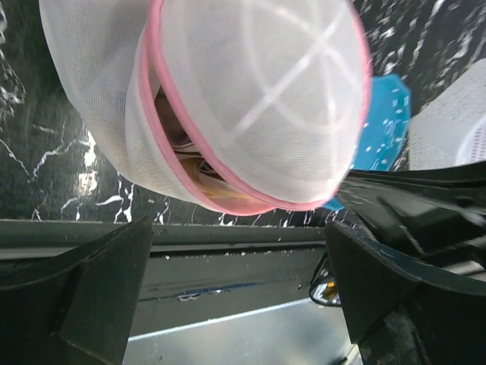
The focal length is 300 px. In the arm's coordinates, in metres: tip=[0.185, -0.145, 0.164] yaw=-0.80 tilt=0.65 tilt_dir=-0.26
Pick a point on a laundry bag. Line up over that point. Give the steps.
Laundry bag: at (226, 106)
Spot straight below the gripper: (146, 128)
Gap right in the picture ≈ -0.004 m
Gap up in the picture ≈ 0.059 m
Picture right, in the arm's axes = (cos(yaw), sin(yaw)) = (cos(-0.80), sin(-0.80)) = (0.697, -0.717)
Picture up, in the arm's axes = (-sin(yaw), cos(yaw)) = (0.717, 0.697)
Move = gap right × picture right + gap up × picture up = -0.004 × (0.697, -0.717) + 0.059 × (0.717, 0.697) = (0.040, 0.044) m
New position = tip + move = (0.185, -0.145) + (0.040, 0.044) = (0.225, -0.101) m
Distance to move = √(0.040² + 0.044²) = 0.059 m
Lined up before the move (within 0.02 m)? 0.059 ≥ 0.02, so no
